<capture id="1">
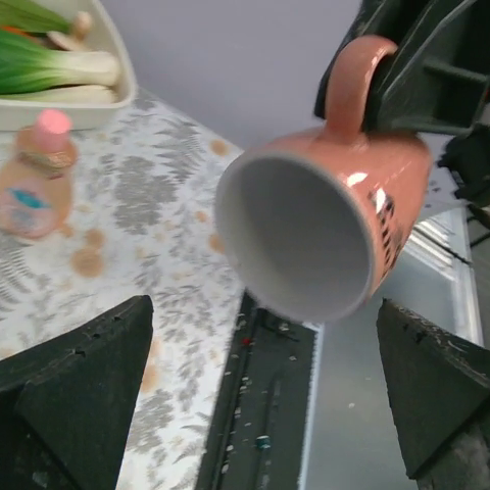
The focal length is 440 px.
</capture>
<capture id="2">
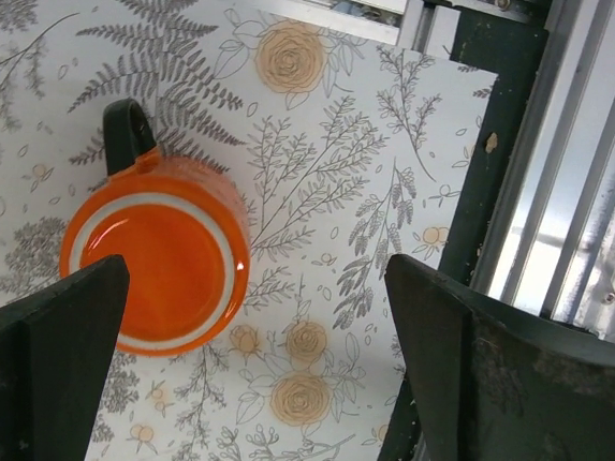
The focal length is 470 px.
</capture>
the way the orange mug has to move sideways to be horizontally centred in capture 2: right.
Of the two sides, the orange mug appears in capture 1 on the right.
